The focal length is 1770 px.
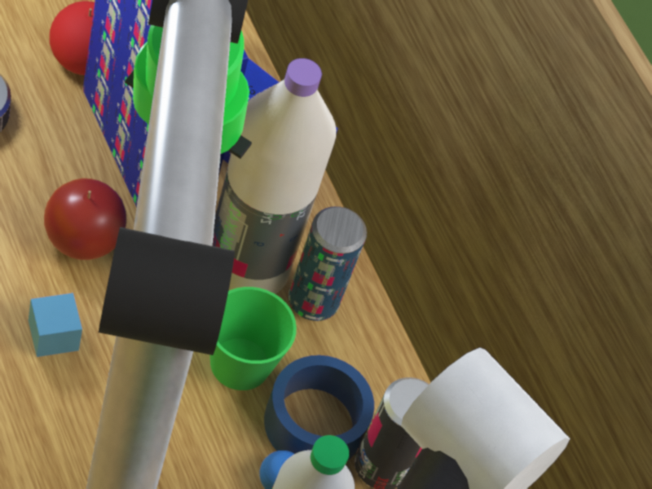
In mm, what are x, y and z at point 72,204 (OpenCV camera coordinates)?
(-244, -38, 1702)

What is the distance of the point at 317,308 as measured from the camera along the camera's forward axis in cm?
174.4

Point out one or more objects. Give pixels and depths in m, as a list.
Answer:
- can (389,438): 1.597 m

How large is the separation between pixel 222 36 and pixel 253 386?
2.008ft

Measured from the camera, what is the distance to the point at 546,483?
2227mm

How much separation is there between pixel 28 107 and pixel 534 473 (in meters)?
0.794

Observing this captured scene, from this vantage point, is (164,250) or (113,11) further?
(113,11)

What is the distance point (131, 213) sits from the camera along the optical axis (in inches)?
70.76

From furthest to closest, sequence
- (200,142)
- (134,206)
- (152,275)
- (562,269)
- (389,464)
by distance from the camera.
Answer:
(562,269), (134,206), (389,464), (200,142), (152,275)

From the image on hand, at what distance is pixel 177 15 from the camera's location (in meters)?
1.163

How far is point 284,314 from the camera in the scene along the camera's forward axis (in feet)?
5.532

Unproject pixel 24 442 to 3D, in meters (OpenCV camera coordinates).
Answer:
(-0.278, 0.183, 1.634)

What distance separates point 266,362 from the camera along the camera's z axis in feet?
5.394

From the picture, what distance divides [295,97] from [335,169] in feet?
3.500

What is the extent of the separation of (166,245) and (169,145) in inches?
4.26

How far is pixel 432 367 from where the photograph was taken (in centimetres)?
246.0

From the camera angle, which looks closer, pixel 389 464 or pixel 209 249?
pixel 209 249

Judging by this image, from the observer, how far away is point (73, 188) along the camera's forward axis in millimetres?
1713
